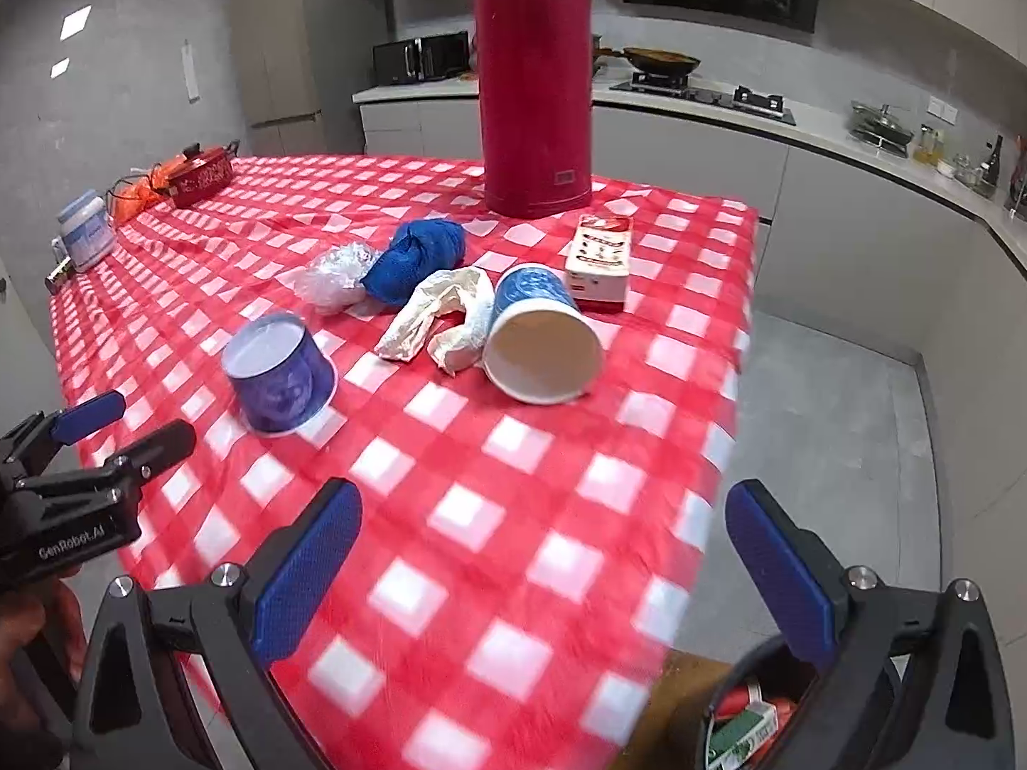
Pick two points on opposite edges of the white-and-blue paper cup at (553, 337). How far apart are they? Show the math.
Physical size ≈ 6.7 cm
Edge pixels: (491, 325), (601, 347)
Size in the image = √((601 - 491)² + (347 - 325)²) = 112 px
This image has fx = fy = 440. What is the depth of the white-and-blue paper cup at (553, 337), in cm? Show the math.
Distance from the camera = focal length · physical size / size in the image = 440 · 6.7 / 112 = 26.3 cm
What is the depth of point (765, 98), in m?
1.363
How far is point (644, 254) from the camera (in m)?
0.411
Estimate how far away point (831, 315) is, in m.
1.540
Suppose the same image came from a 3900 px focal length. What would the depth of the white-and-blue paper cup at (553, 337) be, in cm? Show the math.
Distance from the camera = focal length · physical size / size in the image = 3900 · 6.7 / 112 = 233.3 cm
